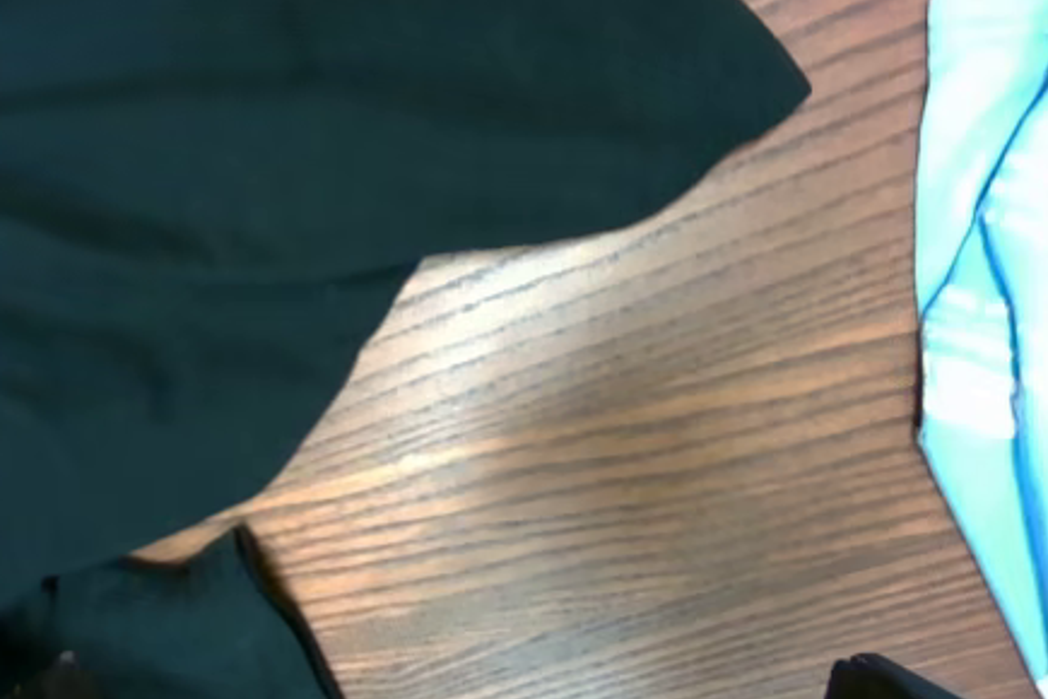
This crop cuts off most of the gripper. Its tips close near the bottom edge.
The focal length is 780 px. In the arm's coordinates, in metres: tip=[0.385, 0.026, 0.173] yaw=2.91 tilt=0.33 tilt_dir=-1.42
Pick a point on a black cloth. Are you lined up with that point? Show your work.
Black cloth: at (83, 194)
Spot straight below the gripper: (526, 444)
Gap right in the picture ≈ -0.164 m
Gap up in the picture ≈ 0.088 m
Picture right, in the arm's axes = (cos(yaw), sin(yaw)) = (cos(2.91), sin(2.91)) = (-0.973, 0.230)
Picture up, in the arm's axes = (-sin(yaw), cos(yaw)) = (-0.230, -0.973)
Move = gap right × picture right + gap up × picture up = -0.164 × (-0.973, 0.230) + 0.088 × (-0.230, -0.973) = (0.139, -0.123) m
Goal = tip + move = (0.385, 0.026) + (0.139, -0.123) = (0.524, -0.097) m
Distance to move = √(0.139² + (-0.123)²) = 0.186 m
Lined up (within 0.02 m)? 0.186 ≥ 0.02, so no
